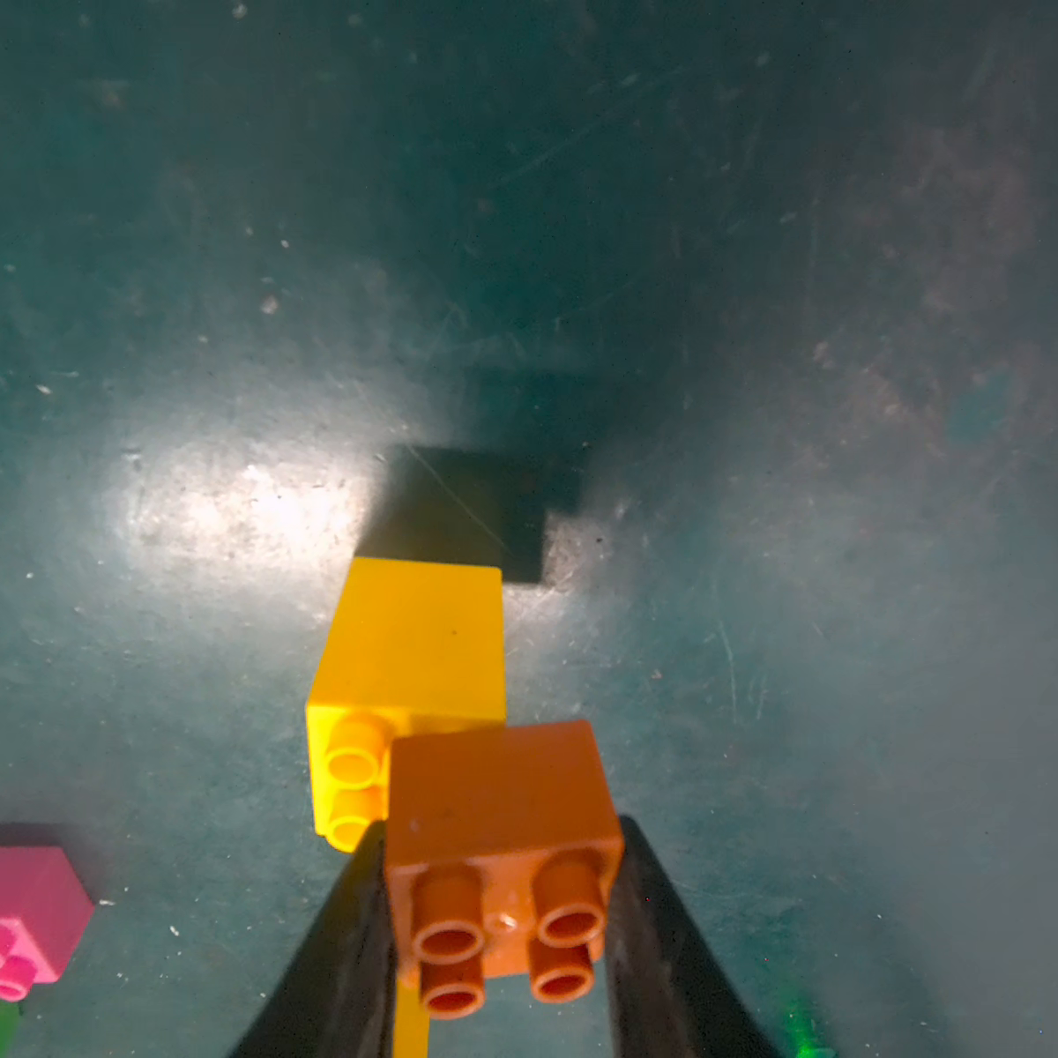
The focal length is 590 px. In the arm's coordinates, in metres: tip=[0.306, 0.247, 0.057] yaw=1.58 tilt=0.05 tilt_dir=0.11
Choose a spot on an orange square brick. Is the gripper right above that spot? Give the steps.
Orange square brick: at (504, 843)
Going straight down, the gripper lands at: (485, 860)
Error right in the picture ~ 0.002 m
Error up in the picture ~ 0.024 m
Picture right, in the arm's axes = (cos(yaw), sin(yaw)) = (cos(1.58), sin(1.58)) = (-0.009, 1.000)
Picture up, in the arm's axes = (-sin(yaw), cos(yaw)) = (-1.000, -0.009)
Move = error right * picture right + error up * picture up = 0.002 * (-0.009, 1.000) + 0.024 * (-1.000, -0.009) = (-0.024, 0.002) m
Target = tip + move = (0.306, 0.247) + (-0.024, 0.002) = (0.282, 0.249) m
Distance to move = sqrt((-0.024)**2 + 0.002**2) = 0.024 m
Lined up (within 0.02 m)? 0.024 >= 0.02, so no
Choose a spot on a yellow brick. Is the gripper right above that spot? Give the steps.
Yellow brick: at (411, 666)
Going straight down, the gripper lands at: (485, 860)
Error right in the picture ~ -0.013 m
Error up in the picture ~ 0.021 m
Picture right, in the arm's axes = (cos(yaw), sin(yaw)) = (cos(1.58), sin(1.58)) = (-0.009, 1.000)
Picture up, in the arm's axes = (-sin(yaw), cos(yaw)) = (-1.000, -0.009)
Move = error right * picture right + error up * picture up = -0.013 * (-0.009, 1.000) + 0.021 * (-1.000, -0.009) = (-0.021, -0.013) m
Target = tip + move = (0.306, 0.247) + (-0.021, -0.013) = (0.285, 0.234) m
Distance to move = sqrt((-0.021)**2 + (-0.013)**2) = 0.025 m
Lined up (within 0.02 m)? 0.025 >= 0.02, so no
